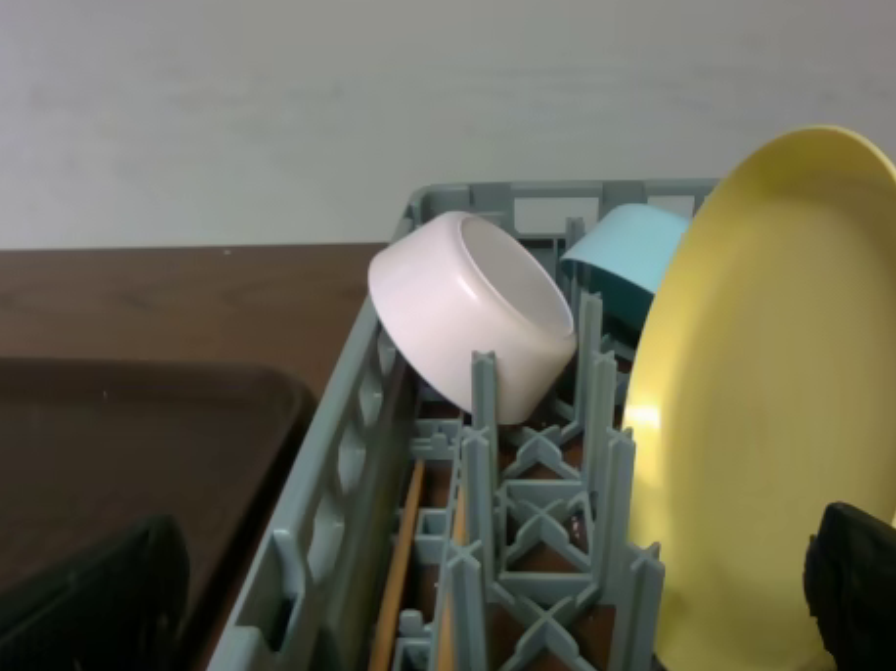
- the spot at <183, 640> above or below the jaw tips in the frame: below
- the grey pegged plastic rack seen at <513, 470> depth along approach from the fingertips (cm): 19.8
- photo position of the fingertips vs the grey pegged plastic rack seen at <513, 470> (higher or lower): lower
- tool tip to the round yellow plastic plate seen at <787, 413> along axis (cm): 12.0
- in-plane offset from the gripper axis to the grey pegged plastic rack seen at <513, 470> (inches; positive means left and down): -0.5, 5.1
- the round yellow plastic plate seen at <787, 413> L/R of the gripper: right
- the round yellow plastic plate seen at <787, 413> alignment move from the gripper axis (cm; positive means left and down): -10.5, 4.8
